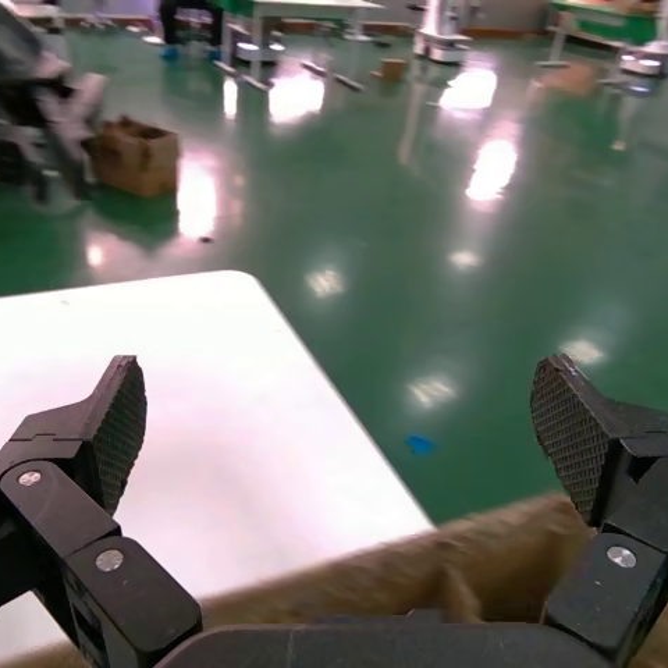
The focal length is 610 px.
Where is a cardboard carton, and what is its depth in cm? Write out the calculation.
Pixel: (134, 149)
Edges: (125, 189), (146, 124)
Span in the image = sqrt((146 - 125)**2 + (189 - 124)**2) = 68 px
Actual span ~ 28.6 cm
Distance = focal length * actual span / span in the image = 610 * 28.6 / 68 = 256.6 cm
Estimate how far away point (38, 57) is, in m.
0.35
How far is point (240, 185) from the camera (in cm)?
268.0
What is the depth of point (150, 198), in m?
2.50
